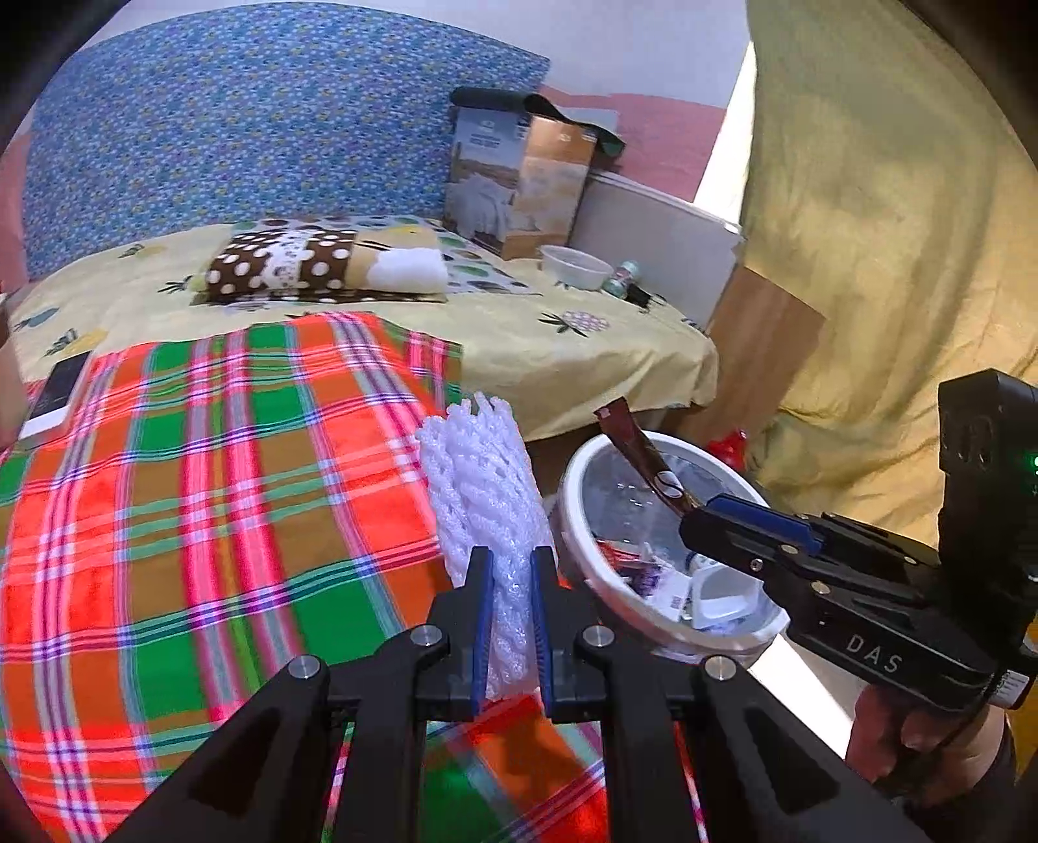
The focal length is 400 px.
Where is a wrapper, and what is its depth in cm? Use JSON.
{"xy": [641, 450], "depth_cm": 16.6}
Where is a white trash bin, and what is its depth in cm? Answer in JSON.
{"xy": [656, 638], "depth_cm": 23.2}
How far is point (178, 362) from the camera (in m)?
0.27
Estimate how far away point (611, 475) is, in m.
0.40
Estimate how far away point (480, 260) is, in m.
1.09
